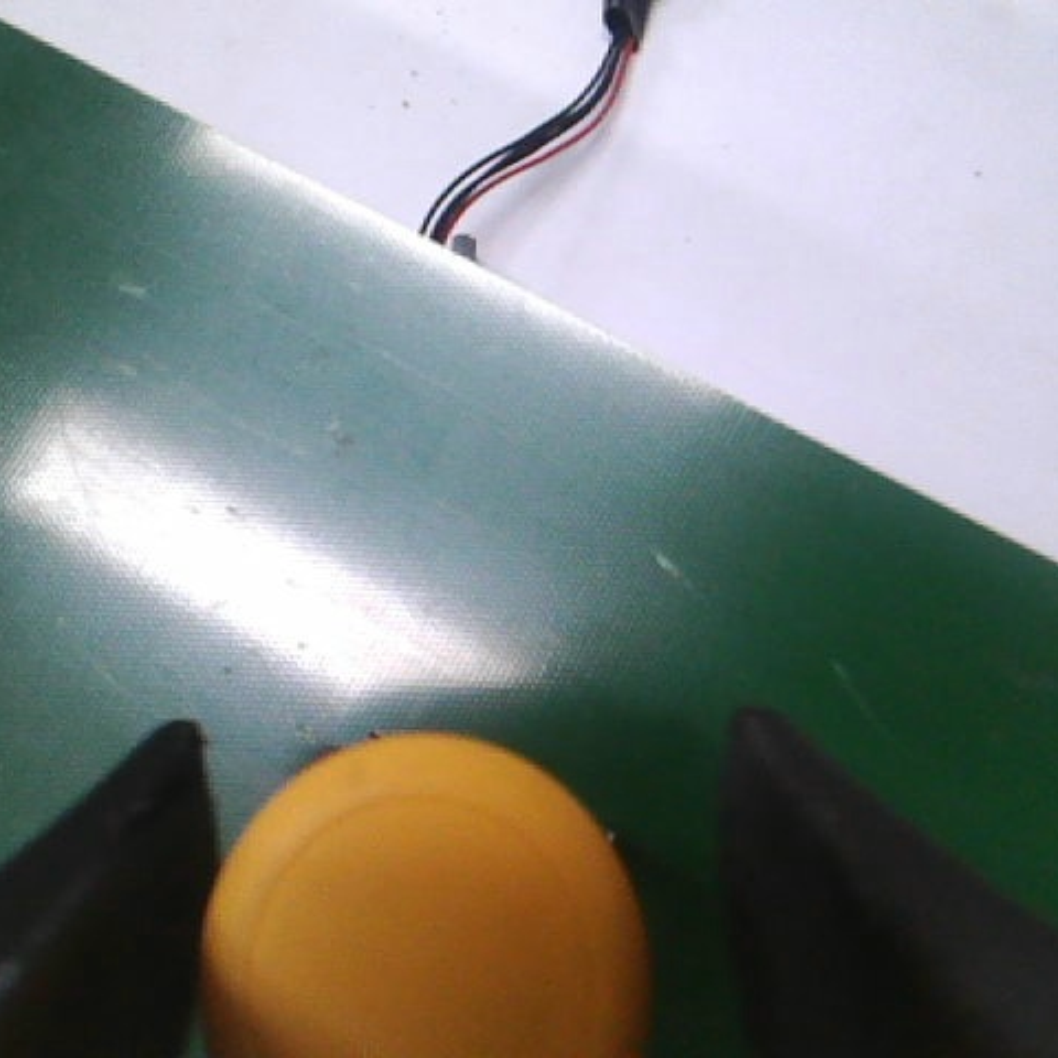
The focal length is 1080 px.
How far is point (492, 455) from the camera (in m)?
0.177
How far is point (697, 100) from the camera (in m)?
0.270
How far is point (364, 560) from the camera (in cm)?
17.4
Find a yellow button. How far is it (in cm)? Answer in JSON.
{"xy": [419, 902], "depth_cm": 9.2}
